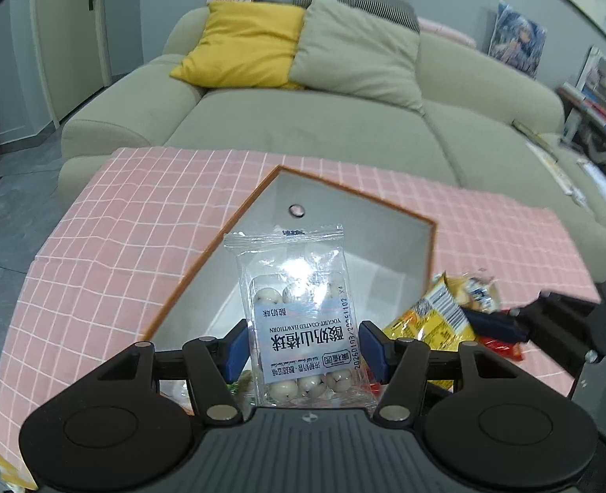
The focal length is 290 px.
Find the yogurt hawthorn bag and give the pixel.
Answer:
(300, 309)

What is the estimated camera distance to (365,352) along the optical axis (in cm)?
12.2

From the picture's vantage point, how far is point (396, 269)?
41.5 cm

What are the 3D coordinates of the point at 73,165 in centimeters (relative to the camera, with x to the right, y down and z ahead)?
(-59.0, -21.3, 56.1)

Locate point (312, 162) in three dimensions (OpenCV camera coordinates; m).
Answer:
(0.019, -0.174, 0.593)

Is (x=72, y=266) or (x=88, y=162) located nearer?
(x=72, y=266)

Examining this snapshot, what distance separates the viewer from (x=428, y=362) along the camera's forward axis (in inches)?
3.29

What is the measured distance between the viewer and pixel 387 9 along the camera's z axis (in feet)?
2.720

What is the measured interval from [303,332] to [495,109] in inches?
55.57

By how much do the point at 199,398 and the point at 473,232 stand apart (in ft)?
1.885

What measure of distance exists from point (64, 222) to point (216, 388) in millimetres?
553

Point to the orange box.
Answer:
[424,246]

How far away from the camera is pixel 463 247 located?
473mm

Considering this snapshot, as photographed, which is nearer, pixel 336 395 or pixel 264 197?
pixel 336 395

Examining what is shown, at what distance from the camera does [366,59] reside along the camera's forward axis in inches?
30.71

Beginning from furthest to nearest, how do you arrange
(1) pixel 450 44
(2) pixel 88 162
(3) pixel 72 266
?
(1) pixel 450 44, (2) pixel 88 162, (3) pixel 72 266

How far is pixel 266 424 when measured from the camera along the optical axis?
5.6 centimetres

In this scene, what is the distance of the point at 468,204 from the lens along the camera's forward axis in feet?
1.856

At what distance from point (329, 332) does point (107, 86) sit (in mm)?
3043
